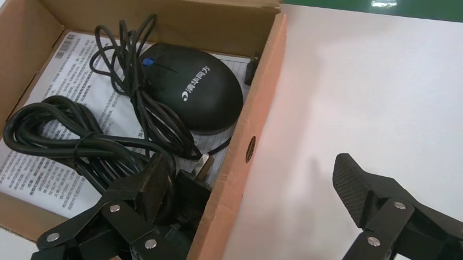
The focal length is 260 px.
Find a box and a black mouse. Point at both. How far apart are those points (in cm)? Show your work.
Box: pixel (234, 27), depth ≈ 19.2 cm
Black mouse: pixel (193, 81), depth ≈ 18.4 cm
Offset in the image plane ≈ 5.0 cm
Depth offset = 19.2 - 18.4 = 0.8 cm
Straight-line distance = √(offset in the image plane² + depth offset²) = √(5.0² + 0.8²) = 5.1 cm
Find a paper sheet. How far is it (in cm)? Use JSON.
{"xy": [29, 177], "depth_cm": 22.4}
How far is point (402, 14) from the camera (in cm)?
20.5
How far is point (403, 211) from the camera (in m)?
0.093
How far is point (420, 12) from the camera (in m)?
0.203
